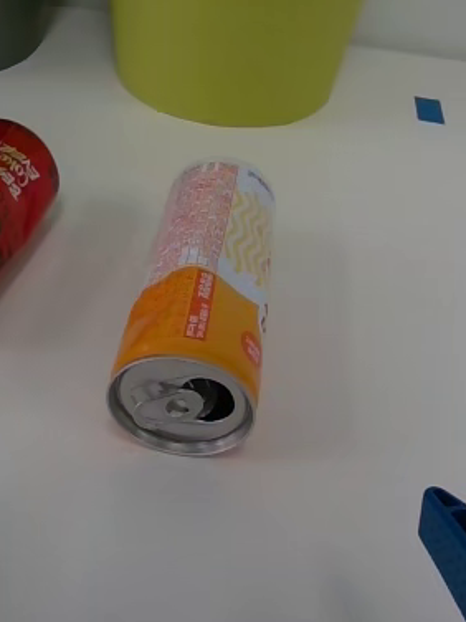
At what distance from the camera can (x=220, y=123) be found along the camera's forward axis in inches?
16.80

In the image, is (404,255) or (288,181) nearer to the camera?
(404,255)

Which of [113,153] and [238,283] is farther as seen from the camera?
[113,153]

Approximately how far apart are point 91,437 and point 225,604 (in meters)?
0.078

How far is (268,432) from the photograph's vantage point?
256 mm

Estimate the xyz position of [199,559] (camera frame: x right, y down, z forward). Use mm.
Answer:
(-11, 83, 214)

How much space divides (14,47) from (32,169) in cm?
19.8

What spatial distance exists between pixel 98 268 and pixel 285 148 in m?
0.165

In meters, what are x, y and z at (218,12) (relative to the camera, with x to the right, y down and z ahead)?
(-0.008, -0.170, 0.373)

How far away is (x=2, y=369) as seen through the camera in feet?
0.848

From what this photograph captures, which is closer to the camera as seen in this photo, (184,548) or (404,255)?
(184,548)

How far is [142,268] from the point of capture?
315 millimetres

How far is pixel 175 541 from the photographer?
21.7 cm

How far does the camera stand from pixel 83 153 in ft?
1.255

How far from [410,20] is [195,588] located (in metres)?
0.490

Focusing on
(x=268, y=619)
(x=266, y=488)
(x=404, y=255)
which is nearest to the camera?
(x=268, y=619)

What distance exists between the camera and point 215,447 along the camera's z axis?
0.789 ft

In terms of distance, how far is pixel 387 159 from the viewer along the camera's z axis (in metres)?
0.423

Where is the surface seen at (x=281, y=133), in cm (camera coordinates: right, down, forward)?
(3.1, -11.6, 42.9)

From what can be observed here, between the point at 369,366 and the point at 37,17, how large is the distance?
0.353 metres

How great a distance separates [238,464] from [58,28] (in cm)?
40.5

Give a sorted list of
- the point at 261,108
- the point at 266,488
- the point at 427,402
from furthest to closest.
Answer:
the point at 261,108 → the point at 427,402 → the point at 266,488

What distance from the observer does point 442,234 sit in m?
0.370
